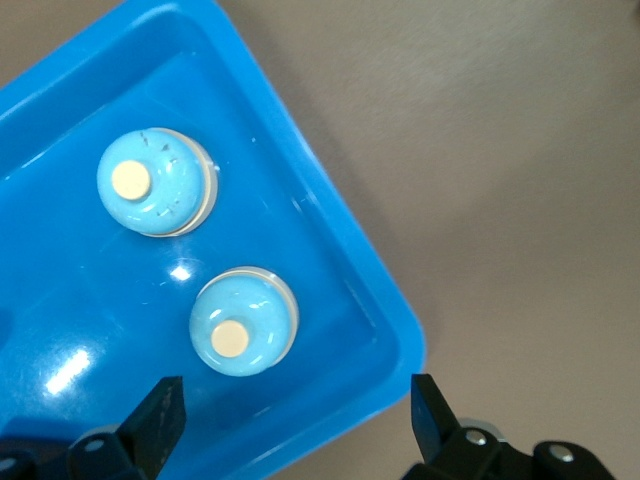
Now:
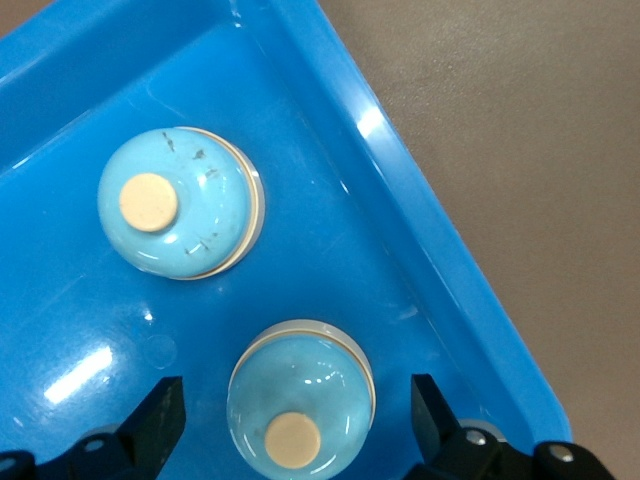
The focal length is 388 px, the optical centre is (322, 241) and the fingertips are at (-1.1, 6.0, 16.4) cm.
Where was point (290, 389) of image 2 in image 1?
[230, 307]
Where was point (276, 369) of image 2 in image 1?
[222, 295]
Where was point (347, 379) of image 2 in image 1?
[272, 303]
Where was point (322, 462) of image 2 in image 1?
[252, 357]
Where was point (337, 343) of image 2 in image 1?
[268, 281]
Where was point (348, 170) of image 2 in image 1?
[274, 159]
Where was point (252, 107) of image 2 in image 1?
[208, 113]
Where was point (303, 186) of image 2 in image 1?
[244, 170]
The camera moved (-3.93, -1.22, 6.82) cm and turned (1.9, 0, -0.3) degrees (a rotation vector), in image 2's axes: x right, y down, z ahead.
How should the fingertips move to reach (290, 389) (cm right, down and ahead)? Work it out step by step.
Same point in image 1: (230, 307)
Lens distortion: small
Corrected for the turn = (230, 307) rotated by (-1.9, 0, 0.3) degrees = (229, 320)
Disparity in y = 320 - 389 = -69 px
Pixels from centre = 320 - 241 = 79 px
Depth = (focal length × move down - pixels from centre × move ahead) / disparity = (388 × (-1.22) - 79 × 6.82) / (-69) = (-473.36 - 538.78) / (-69) = -1012.14 / (-69) = 14.7 cm
Right of the camera = (x - centre x) × depth / focal length = (290 - 322) × 14.7 / 388 = -1.2 cm
Down from the camera = (y - centre y) × depth / focal length = (389 - 241) × 14.7 / 388 = 5.6 cm
Offset = (right, down, depth) - fingertips = (-1.2, 5.6, 14.7) - (-1.1, 6.0, 16.4) = (-0.1, -0.4, -1.7) cm
Between the fingers? yes
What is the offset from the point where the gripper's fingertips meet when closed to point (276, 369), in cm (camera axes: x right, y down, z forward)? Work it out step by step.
Same point in image 1: (222, 295)
Lens distortion: small
Corrected for the turn = (222, 295) rotated by (-1.9, 0, 0.3) degrees = (221, 308)
Disparity in y = 308 - 369 = -61 px
Pixels from centre = 308 - 241 = 67 px
Depth = (focal length × move down - pixels from centre × move ahead) / disparity = (388 × (-1.22) - 67 × 6.82) / (-61) = (-473.36 - 456.94) / (-61) = -930.3 / (-61) = 15.3 cm
Right of the camera = (x - centre x) × depth / focal length = (276 - 322) × 15.3 / 388 = -1.8 cm
Down from the camera = (y - centre y) × depth / focal length = (369 - 241) × 15.3 / 388 = 5.0 cm
Offset = (right, down, depth) - fingertips = (-1.8, 5.0, 15.3) - (-1.1, 6.0, 16.4) = (-0.7, -1.0, -1.1) cm
Between the fingers? maybe
